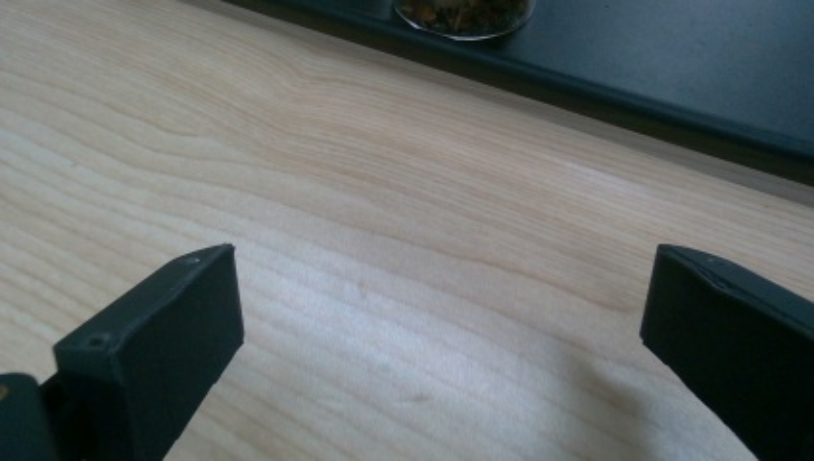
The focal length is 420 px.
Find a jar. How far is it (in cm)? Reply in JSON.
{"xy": [465, 20], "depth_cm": 16.7}
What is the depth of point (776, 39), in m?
0.169
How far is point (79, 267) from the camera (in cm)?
12.2
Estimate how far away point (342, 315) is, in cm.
11.5
